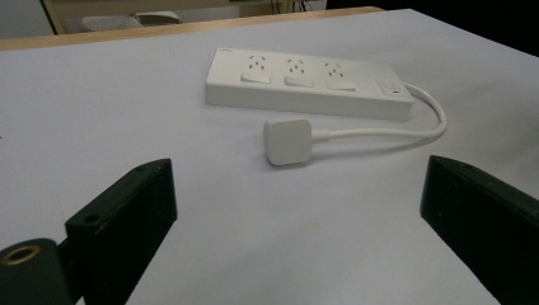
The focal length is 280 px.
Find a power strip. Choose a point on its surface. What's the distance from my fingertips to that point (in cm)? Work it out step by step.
Where the fingertips would meet: pixel (293, 170), depth ~ 11.4 cm
Power strip: pixel (270, 80), depth ~ 27.9 cm
Ahead = object depth - fingertip depth = 27.9 - 11.4 = 16.5 cm
Right of the fingertips ~ -0.9 cm
Down from the fingertips ~ -8.0 cm
Distance = sqrt(ahead**2 + right**2 + down**2) = sqrt(16.5**2 + (-0.9)**2 + (-8.0)**2) = 18.4 cm
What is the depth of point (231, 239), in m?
0.177
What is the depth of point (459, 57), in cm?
44.9
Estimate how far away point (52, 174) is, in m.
0.199
